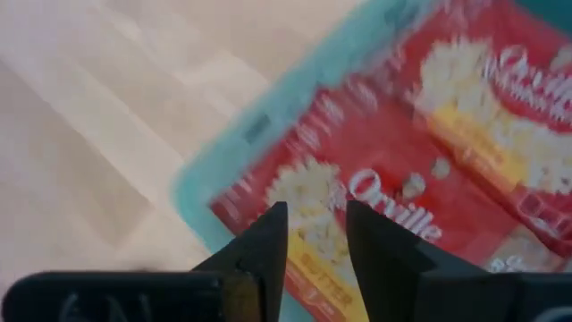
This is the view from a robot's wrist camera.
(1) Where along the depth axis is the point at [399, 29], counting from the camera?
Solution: 18.1 centimetres.
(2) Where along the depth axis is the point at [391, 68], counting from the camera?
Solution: 17.7 centimetres.
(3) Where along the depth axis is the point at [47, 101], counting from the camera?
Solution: 27.5 centimetres.
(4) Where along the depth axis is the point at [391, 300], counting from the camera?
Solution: 7.0 centimetres.
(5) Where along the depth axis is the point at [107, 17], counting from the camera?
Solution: 28.3 centimetres.
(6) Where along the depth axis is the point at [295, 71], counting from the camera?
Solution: 18.0 centimetres.
